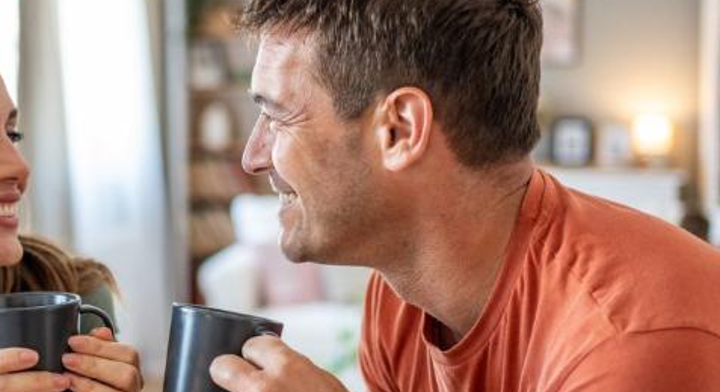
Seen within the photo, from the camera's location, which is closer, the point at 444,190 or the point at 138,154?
the point at 444,190

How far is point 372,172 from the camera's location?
1262 mm

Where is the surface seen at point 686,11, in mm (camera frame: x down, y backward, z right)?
(-1053, -6930, 1850)

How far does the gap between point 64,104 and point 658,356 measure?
439 centimetres

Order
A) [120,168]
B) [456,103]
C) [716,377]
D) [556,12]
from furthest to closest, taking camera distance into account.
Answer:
[556,12] > [120,168] > [456,103] > [716,377]

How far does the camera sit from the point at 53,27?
5000mm

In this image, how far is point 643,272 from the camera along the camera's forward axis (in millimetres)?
1105

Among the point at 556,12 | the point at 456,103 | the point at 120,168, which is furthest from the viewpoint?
the point at 556,12

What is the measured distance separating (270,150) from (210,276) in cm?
398

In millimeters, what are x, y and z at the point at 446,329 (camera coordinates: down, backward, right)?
(154, -1379, 98)

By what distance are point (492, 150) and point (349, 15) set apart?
21cm

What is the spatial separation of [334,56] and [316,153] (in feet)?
0.34

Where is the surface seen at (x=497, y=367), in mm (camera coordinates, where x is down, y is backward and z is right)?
(176, -1232, 140)

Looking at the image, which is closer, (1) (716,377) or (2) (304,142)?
(1) (716,377)

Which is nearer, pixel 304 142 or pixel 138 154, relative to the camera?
pixel 304 142

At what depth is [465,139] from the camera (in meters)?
1.26

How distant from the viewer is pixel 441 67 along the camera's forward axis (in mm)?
1229

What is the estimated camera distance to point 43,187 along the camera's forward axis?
499cm

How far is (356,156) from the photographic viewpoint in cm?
126

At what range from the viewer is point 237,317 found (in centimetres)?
117

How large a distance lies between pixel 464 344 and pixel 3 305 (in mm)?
484

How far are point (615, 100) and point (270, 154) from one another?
596 cm

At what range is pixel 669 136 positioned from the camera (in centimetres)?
676
